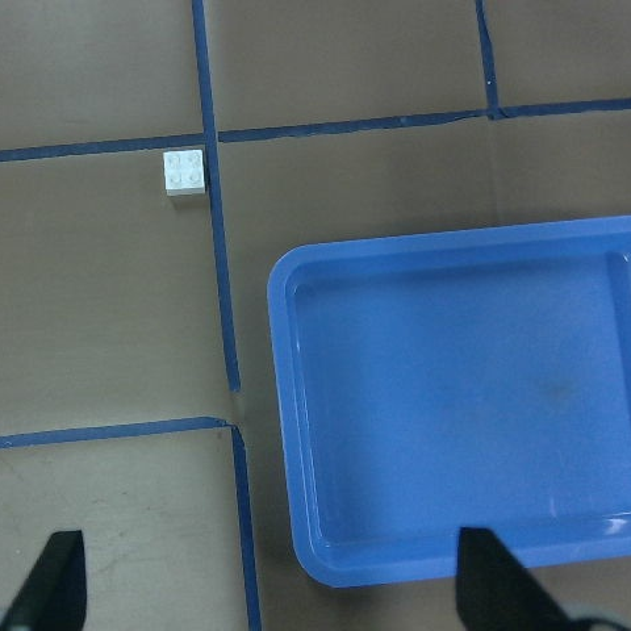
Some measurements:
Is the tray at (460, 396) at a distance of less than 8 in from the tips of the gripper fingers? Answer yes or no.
No
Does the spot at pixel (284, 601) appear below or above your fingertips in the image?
Below
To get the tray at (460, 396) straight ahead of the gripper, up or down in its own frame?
Down
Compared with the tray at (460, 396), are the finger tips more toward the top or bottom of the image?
Bottom
